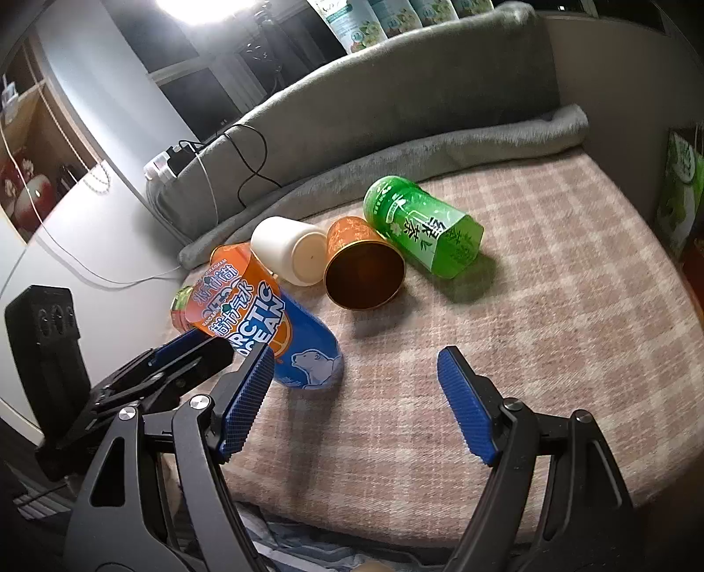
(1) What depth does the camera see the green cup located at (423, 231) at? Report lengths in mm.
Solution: 205 mm
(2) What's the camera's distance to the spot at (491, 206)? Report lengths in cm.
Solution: 25 cm
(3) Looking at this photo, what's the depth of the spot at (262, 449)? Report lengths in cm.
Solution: 20 cm
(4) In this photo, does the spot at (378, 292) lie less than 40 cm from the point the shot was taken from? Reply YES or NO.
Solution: YES
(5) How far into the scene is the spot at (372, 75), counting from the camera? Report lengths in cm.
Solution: 28 cm
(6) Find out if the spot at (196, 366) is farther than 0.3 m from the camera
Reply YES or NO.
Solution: NO
